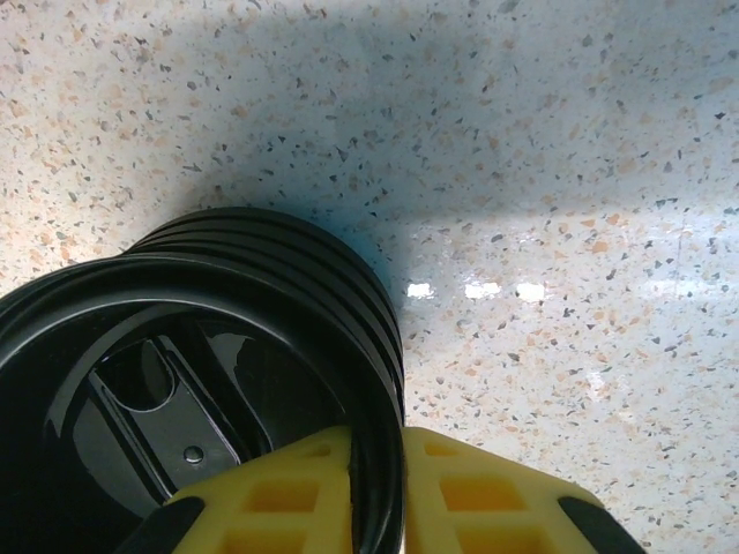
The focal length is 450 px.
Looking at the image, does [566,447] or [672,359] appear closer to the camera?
[672,359]

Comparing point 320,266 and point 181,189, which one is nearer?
point 320,266

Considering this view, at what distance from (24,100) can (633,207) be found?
174 mm

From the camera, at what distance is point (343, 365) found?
8.1 centimetres

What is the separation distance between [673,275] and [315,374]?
0.113 metres

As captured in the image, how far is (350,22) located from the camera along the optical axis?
11.0cm

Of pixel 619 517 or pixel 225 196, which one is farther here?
pixel 619 517

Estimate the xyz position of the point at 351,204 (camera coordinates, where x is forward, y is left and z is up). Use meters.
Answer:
(0.132, 0.006, 0.022)

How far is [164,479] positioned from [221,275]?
0.223ft

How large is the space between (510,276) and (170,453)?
0.106 metres

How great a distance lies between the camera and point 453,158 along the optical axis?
123 millimetres

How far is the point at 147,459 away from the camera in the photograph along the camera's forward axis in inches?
4.43

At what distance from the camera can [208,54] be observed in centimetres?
11.7

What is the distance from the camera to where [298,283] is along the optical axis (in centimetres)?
8.6

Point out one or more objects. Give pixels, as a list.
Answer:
- top lid (231, 346)

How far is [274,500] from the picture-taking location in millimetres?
70

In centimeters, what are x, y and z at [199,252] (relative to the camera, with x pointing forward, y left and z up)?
(9.1, 3.5, 0.6)

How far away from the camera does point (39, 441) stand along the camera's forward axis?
4.01 inches
